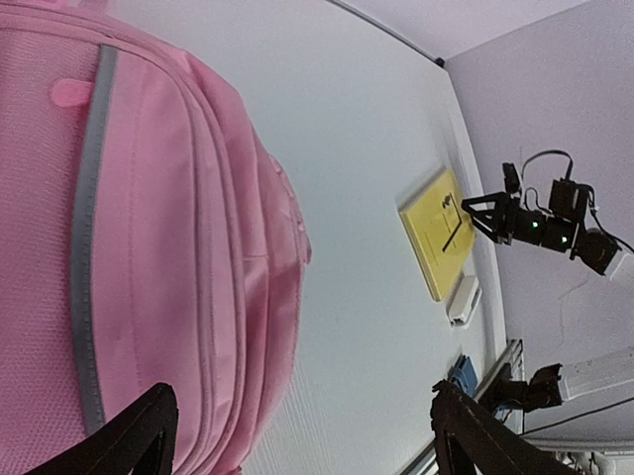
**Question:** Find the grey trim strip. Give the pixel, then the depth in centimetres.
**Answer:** (87, 248), 12.9 cm

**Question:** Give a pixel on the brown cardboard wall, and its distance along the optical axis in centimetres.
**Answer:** not found

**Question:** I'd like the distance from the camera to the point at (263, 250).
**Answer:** approximately 20.7 cm

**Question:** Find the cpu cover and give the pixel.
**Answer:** cpu cover not found

